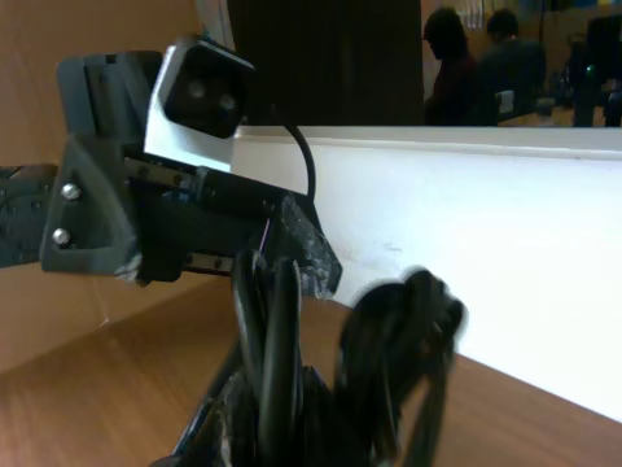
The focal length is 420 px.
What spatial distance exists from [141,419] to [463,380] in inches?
21.32

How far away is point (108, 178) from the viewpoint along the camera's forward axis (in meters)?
0.179

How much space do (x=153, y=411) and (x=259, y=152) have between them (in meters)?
0.614

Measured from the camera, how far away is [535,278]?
2.069 feet

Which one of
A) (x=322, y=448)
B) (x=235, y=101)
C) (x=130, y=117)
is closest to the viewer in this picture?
(x=322, y=448)

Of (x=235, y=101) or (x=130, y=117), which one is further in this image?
(x=130, y=117)

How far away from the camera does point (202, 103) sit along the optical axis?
0.221 m

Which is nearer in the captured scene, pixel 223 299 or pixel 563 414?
pixel 563 414

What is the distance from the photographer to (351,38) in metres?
1.253

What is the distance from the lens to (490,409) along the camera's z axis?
650 mm

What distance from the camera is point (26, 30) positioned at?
0.745 metres

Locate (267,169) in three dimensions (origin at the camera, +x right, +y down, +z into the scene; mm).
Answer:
(-108, -157, 1025)

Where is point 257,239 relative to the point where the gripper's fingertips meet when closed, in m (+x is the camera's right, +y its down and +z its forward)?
(-0.028, -0.031, 0.168)

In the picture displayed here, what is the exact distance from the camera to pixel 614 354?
586 mm

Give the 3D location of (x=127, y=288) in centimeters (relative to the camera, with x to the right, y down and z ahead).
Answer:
(-44.5, 13.4, 99.3)

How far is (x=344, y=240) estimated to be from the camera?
905mm

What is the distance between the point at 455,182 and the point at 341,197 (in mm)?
257

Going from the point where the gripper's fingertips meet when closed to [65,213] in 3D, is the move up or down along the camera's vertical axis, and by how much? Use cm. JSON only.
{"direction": "up", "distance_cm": 4.4}

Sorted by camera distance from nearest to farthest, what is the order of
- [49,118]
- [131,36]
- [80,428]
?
[80,428] < [49,118] < [131,36]

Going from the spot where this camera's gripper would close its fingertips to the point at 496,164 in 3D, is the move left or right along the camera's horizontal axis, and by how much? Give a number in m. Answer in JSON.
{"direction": "right", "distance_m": 0.271}

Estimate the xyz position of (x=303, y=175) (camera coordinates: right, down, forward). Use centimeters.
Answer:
(-1.7, -12.8, 93.4)

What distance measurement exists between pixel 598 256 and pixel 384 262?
36.3cm

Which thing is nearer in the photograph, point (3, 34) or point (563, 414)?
point (563, 414)

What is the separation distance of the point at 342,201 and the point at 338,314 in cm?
25.2

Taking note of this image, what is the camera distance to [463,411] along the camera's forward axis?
65.2 cm

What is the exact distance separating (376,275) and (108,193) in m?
0.736

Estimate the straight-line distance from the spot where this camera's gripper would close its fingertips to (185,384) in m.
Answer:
0.746
